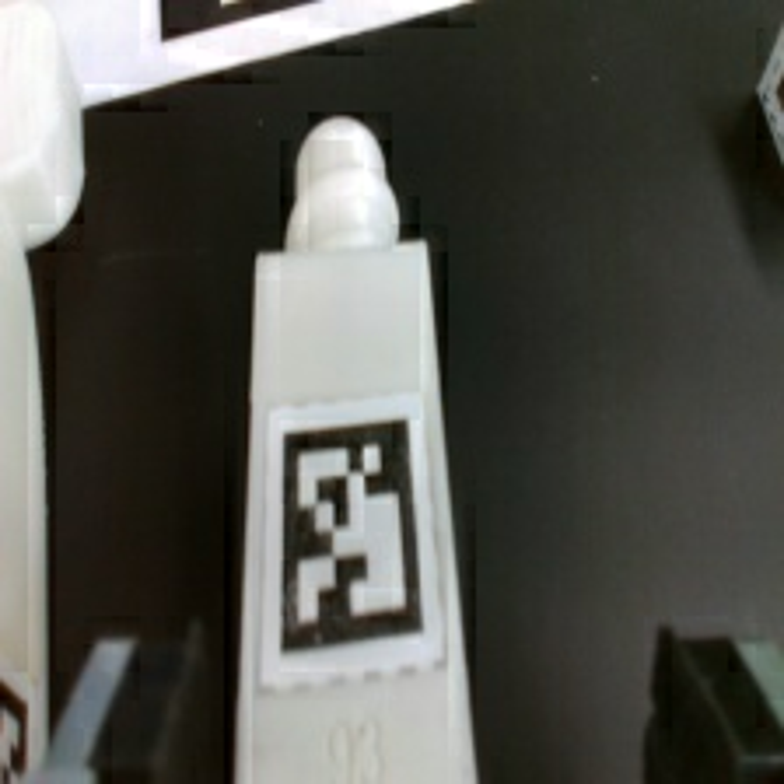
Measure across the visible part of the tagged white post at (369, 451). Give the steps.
Physical span ≈ 2.9 cm
Opposite edges: (253, 451), (442, 451)
Span in pixels = 442 - 253 = 189 px
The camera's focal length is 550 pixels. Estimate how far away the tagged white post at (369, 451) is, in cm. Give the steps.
Depth = focal length × physical span / span in pixels = 550 × 2.9 / 189 = 8.4 cm
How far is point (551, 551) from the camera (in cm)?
11.3
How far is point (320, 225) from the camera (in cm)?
10.7
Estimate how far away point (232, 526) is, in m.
0.113
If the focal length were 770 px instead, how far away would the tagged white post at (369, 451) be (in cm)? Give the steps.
Depth = focal length × physical span / span in pixels = 770 × 2.9 / 189 = 11.8 cm
